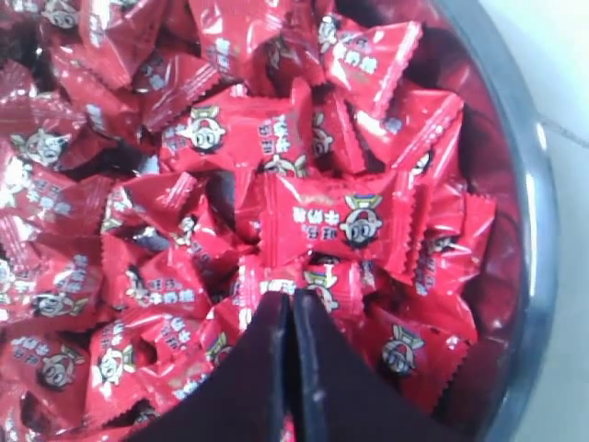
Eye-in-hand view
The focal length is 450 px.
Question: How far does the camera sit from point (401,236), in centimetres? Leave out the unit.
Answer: 13.4

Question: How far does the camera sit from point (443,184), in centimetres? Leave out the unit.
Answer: 13.8

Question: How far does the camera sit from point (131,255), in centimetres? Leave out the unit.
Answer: 14.9

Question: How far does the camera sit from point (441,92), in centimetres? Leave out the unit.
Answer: 13.2

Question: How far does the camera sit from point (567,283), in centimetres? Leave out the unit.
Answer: 15.1

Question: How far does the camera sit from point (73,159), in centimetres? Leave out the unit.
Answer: 16.0

